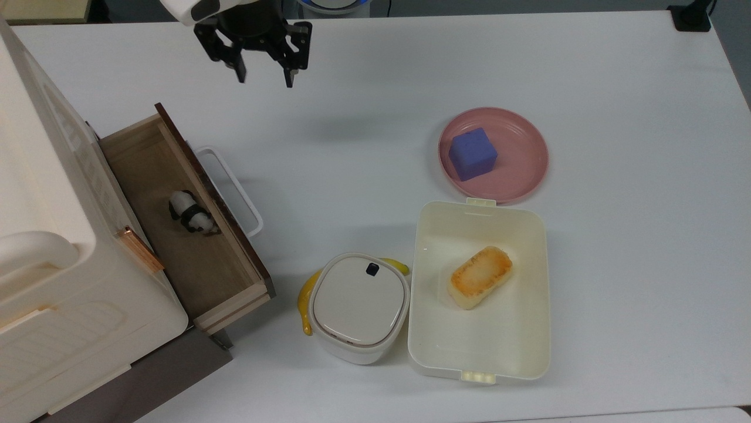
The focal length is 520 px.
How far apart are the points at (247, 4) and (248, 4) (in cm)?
0.1
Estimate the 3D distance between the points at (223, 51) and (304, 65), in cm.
10.7
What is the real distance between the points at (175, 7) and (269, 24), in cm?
11.2
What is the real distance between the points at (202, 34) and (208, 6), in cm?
11.9
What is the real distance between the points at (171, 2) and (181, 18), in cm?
1.6
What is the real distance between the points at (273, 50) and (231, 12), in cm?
8.7
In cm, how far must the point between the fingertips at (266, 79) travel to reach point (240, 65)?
3.9
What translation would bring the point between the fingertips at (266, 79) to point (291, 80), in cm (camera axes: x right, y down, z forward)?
3.7, 0.6, -1.4
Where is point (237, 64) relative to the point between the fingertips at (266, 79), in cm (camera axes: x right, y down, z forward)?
-3.0, -1.0, -3.5
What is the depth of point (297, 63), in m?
0.664
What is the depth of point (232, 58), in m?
0.669
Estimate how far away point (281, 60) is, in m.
0.655
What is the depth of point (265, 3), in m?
0.565
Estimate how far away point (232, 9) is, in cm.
55.5
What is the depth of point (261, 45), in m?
0.629
